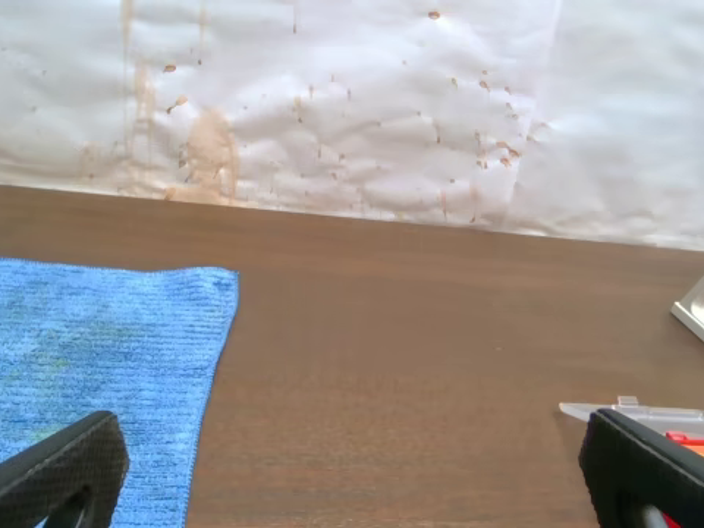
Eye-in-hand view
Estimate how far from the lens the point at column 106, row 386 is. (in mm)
I'd estimate 317 mm.

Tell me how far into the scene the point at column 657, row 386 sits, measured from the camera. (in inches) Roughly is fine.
About 16 in from the camera.

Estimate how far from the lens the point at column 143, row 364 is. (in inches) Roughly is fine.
The camera is 13 in from the point at column 143, row 364.

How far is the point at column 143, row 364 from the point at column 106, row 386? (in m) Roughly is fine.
Roughly 0.03 m in a straight line.

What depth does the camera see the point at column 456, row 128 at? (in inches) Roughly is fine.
I'd estimate 23 in.

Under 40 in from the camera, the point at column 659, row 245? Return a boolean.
true

